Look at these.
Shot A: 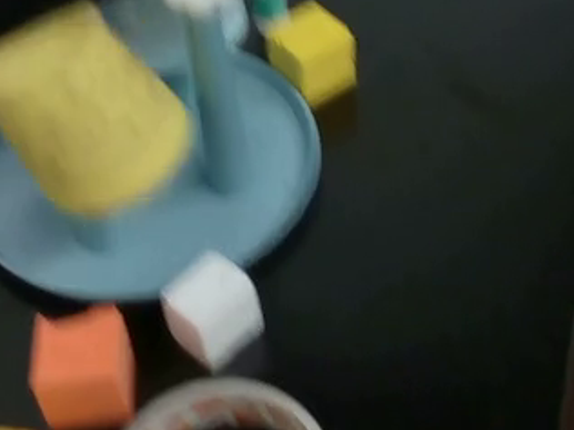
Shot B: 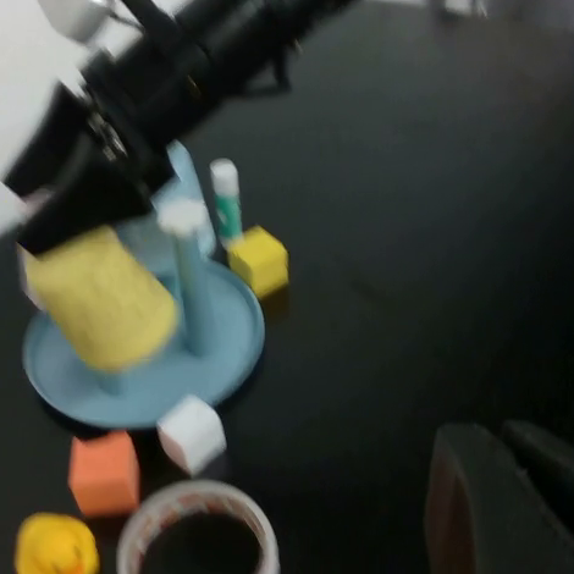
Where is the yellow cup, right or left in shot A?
left
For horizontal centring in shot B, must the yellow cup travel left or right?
right
